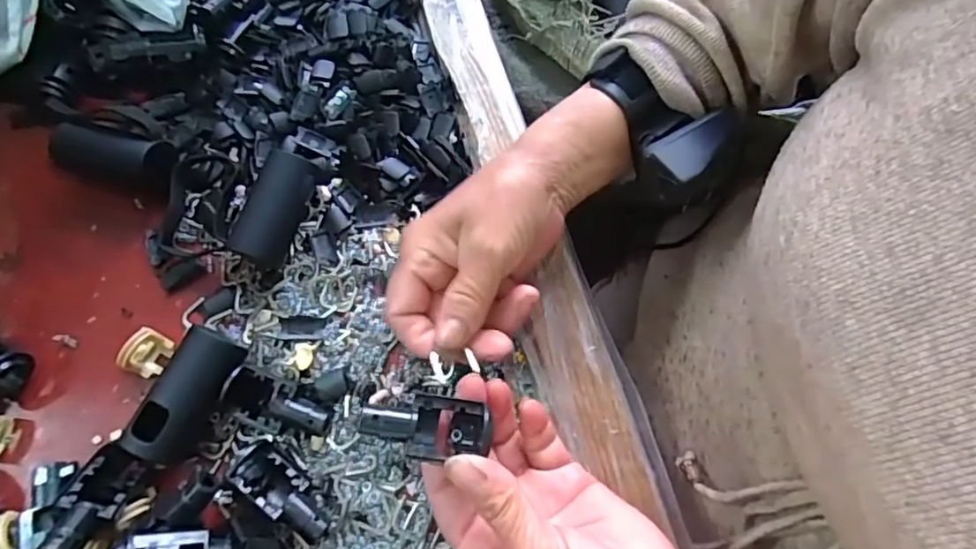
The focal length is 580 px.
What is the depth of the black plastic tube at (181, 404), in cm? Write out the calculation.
Opposite edges: (226, 336), (144, 461)
Physical size ~ 7.4 cm
Size in the image = sqrt((226 - 144)**2 + (461 - 336)**2) = 149 px
Distance = focal length * physical size / size in the image = 580 * 7.4 / 149 = 28.8 cm
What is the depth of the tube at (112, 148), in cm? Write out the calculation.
Opposite edges: (48, 144), (172, 165)
Physical size ~ 7.4 cm
Size in the image = sqrt((172 - 48)**2 + (165 - 144)**2) = 126 px
Distance = focal length * physical size / size in the image = 580 * 7.4 / 126 = 34.1 cm
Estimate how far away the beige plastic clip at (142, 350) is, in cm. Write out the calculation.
Opposite edges: (158, 332), (132, 374)
Physical size ~ 2.6 cm
Size in the image = sqrt((158 - 132)**2 + (374 - 332)**2) = 49 px
Distance = focal length * physical size / size in the image = 580 * 2.6 / 49 = 30.8 cm
